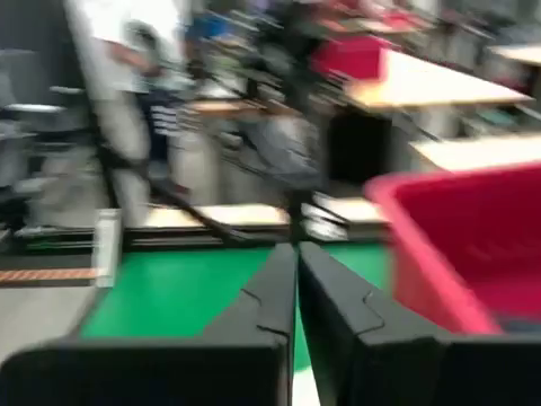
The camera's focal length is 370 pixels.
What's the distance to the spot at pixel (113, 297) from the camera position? roughly 65.3cm
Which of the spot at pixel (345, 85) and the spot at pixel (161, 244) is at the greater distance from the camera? the spot at pixel (161, 244)
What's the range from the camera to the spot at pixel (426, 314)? roughly 42.9cm
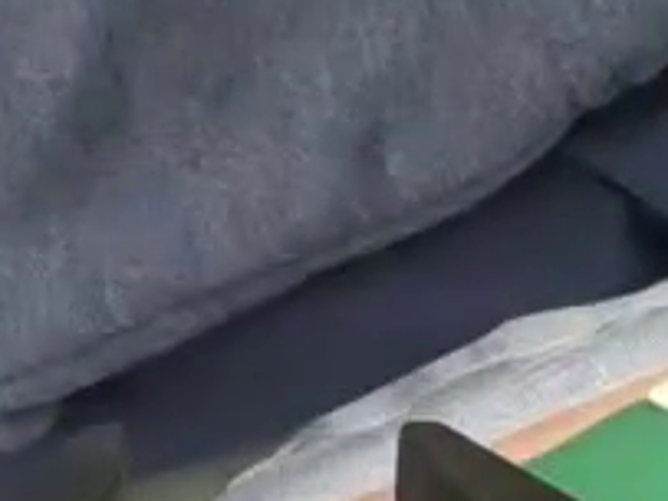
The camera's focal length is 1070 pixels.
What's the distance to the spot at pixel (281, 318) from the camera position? roughly 17.9cm
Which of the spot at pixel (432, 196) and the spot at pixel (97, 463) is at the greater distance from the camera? the spot at pixel (432, 196)
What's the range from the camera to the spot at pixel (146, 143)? roughly 17.9cm
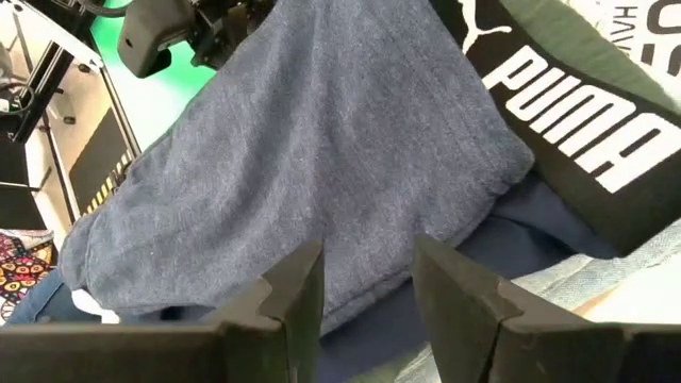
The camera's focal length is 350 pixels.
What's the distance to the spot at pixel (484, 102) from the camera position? roughly 13.7cm
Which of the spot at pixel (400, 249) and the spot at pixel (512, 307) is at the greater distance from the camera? the spot at pixel (400, 249)
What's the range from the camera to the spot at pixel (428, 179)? roughly 14.6cm
